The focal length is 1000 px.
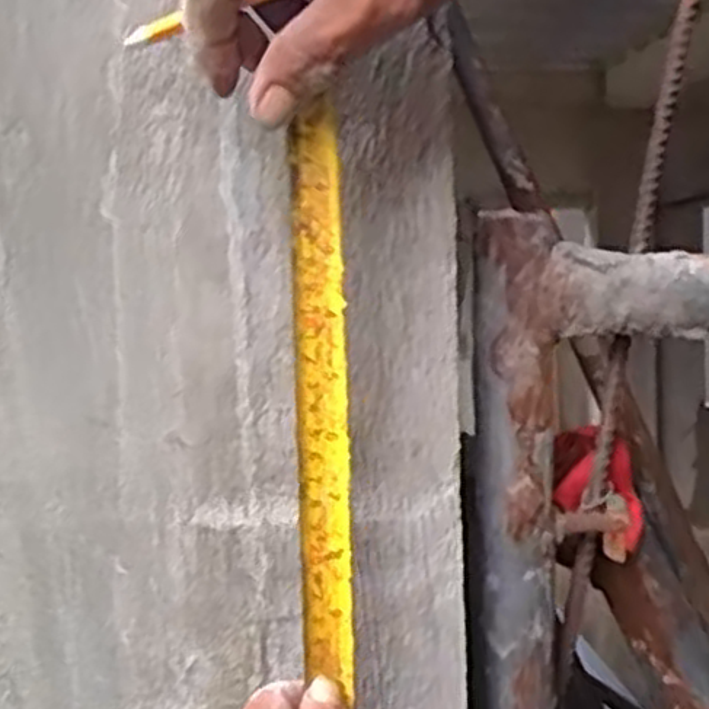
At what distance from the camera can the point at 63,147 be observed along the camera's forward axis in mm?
436

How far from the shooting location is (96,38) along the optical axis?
43.6 centimetres

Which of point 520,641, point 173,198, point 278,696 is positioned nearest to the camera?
point 278,696

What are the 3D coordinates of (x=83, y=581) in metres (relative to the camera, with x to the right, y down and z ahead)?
(-0.120, 0.101, 0.442)

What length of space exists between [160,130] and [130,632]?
0.222 meters

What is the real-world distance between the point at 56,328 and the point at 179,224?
0.228 ft

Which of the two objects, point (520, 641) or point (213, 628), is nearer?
point (213, 628)

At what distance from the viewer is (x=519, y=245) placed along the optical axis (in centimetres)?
51.3

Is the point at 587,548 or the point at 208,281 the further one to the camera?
the point at 587,548

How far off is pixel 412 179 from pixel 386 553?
0.563 ft

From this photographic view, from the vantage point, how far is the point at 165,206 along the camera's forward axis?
441 millimetres

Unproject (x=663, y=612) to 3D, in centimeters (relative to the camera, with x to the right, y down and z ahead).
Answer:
(19.0, 15.9, 60.1)

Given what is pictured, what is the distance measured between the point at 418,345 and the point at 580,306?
0.364ft

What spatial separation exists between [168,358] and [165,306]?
2.3 centimetres

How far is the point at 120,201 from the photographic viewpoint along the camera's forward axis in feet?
1.441

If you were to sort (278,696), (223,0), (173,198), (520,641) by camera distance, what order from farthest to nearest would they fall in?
1. (520,641)
2. (173,198)
3. (278,696)
4. (223,0)

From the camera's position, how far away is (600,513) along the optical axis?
547 millimetres

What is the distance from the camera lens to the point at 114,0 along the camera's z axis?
43.6cm

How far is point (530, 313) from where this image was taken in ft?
1.683

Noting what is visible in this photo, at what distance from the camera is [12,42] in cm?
43.1

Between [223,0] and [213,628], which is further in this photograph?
[213,628]

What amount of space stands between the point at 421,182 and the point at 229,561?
19.2 centimetres

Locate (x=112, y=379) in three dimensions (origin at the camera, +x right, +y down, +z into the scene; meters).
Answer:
(-0.106, 0.011, 0.439)
